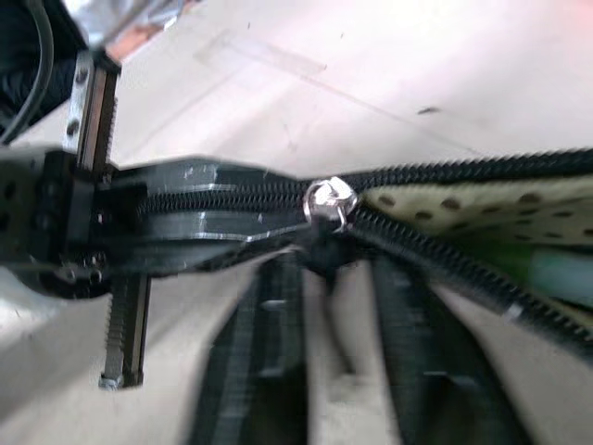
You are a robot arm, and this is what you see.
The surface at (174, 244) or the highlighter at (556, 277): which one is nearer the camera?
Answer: The closer one is the highlighter at (556, 277).
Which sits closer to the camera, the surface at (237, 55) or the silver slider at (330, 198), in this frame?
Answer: The nearer one is the silver slider at (330, 198).
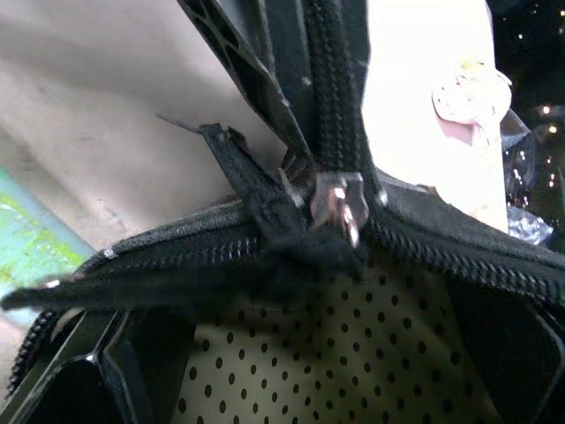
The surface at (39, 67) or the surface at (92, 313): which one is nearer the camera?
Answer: The closer one is the surface at (92, 313).
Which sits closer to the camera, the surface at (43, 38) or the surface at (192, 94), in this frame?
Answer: The nearer one is the surface at (43, 38).
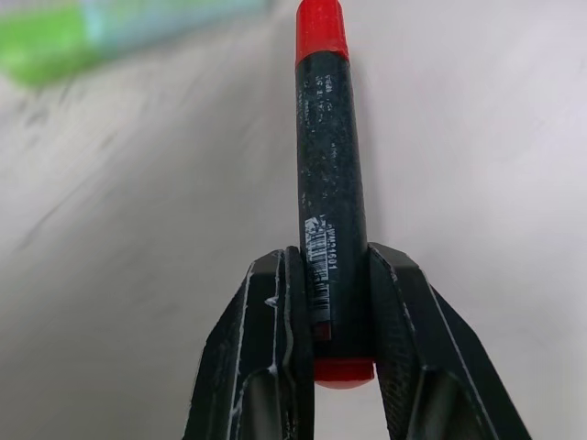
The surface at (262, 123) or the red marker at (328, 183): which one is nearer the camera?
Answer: The closer one is the red marker at (328, 183).
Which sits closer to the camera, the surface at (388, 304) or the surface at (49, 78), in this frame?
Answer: The nearer one is the surface at (388, 304).
